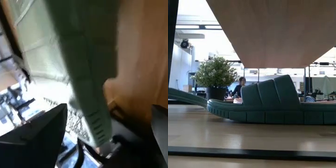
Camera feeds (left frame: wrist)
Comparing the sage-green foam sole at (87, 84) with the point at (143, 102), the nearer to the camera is the sage-green foam sole at (87, 84).
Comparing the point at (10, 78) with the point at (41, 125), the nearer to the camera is the point at (41, 125).
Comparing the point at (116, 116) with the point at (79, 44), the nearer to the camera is the point at (79, 44).
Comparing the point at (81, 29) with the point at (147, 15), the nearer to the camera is the point at (81, 29).
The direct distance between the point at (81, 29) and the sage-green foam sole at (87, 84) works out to 0.034 m.
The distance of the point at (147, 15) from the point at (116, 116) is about 0.121 m.
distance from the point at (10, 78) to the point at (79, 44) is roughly 4.505 m
